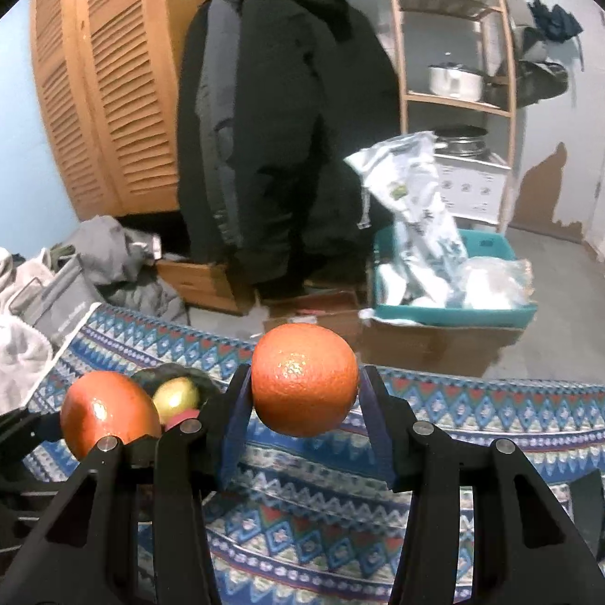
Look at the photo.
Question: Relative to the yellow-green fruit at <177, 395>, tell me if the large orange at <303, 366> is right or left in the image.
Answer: right

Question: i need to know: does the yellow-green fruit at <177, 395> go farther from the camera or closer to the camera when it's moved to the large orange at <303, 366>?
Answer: closer

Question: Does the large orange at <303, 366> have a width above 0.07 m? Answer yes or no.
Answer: no

